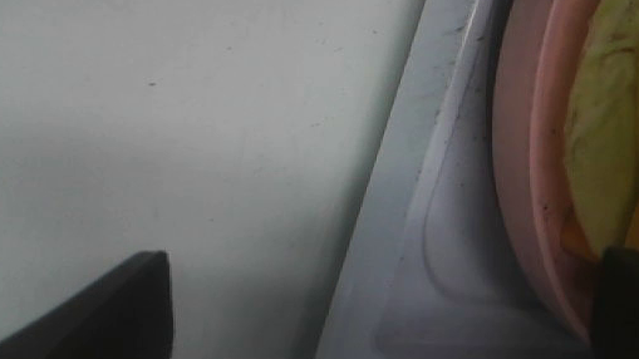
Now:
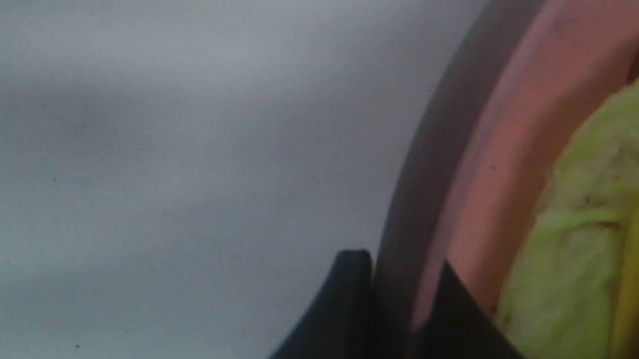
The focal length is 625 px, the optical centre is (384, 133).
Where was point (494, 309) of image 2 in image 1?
moved
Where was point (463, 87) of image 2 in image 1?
moved
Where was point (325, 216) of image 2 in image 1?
out of view
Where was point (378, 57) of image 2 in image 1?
out of view
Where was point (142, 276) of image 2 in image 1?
out of view
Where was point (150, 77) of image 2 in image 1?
out of view
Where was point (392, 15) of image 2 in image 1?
out of view
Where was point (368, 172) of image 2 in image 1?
out of view
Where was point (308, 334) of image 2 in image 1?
on the gripper
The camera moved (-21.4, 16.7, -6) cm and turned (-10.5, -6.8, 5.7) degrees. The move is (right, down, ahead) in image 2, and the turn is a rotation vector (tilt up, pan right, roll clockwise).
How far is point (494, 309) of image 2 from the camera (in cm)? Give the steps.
Match in image 1: it moved, so can't triangulate
Depth ≈ 12.4 cm
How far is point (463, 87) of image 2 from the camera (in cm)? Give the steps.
Match in image 1: it moved, so can't triangulate
Depth ≈ 9.3 cm
